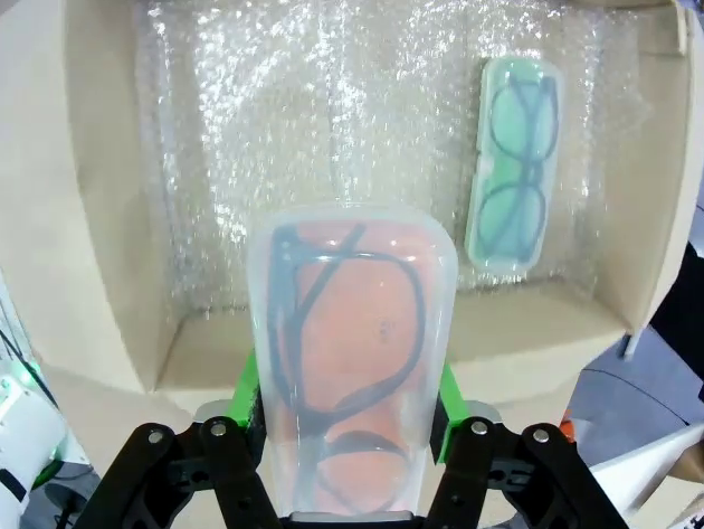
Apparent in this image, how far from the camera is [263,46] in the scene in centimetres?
23.4

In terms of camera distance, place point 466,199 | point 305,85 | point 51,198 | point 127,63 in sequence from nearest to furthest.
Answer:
point 51,198
point 127,63
point 305,85
point 466,199

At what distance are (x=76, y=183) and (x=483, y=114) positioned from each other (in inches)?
9.84

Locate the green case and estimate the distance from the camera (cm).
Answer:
[515, 162], 26.0 cm

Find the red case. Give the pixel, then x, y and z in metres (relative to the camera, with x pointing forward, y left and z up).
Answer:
[350, 356], at (0.119, 0.001, -0.028)

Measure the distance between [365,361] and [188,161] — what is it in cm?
20.6

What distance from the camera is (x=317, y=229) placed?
114mm

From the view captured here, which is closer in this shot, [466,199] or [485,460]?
[485,460]

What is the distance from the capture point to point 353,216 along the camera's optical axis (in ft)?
0.38

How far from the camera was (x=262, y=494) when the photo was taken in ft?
0.26

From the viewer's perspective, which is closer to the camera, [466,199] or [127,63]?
[127,63]

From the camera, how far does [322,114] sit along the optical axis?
259 mm

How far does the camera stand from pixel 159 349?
0.795 ft

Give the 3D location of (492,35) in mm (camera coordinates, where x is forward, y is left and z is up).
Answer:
(245, -100, 165)

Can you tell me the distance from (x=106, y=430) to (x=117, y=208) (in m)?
0.30

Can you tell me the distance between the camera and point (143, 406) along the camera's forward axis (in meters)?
0.35

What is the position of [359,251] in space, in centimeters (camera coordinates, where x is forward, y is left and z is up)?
(11.4, -0.2, 0.4)

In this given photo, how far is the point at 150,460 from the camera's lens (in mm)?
84

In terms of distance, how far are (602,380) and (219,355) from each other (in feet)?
6.32
